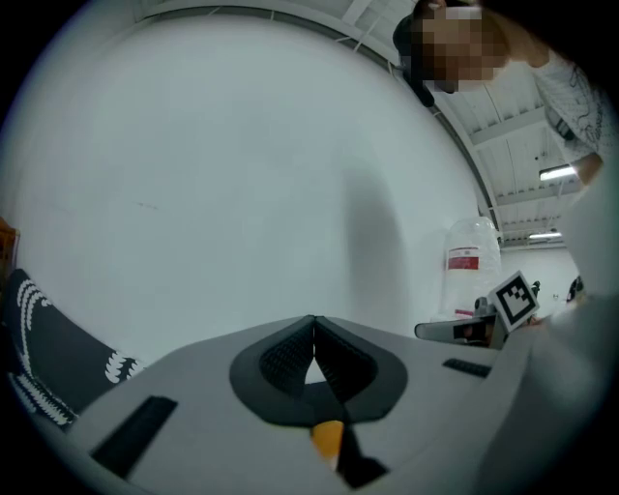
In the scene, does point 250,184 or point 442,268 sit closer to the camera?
point 250,184

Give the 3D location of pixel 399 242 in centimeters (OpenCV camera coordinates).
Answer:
(30.3, -1.7, 46.4)

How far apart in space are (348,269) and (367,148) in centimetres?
42.6

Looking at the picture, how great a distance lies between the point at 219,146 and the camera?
27.0 centimetres

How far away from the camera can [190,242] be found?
0.243 m

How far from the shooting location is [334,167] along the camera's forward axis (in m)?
0.381

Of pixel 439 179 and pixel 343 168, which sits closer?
pixel 343 168

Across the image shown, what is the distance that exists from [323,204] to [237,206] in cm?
20.3

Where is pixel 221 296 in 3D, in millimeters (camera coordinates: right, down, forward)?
(-185, 101, 262)

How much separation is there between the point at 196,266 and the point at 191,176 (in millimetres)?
197

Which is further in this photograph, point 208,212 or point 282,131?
point 282,131

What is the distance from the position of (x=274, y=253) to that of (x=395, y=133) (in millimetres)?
760

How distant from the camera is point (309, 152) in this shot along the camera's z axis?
0.355 m

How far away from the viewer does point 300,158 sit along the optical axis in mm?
344

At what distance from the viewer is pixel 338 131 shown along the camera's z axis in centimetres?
40.1

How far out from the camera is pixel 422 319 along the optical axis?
0.512 m

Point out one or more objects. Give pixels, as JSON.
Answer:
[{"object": "red label", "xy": [471, 260]}]

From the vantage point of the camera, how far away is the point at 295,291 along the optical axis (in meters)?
0.320
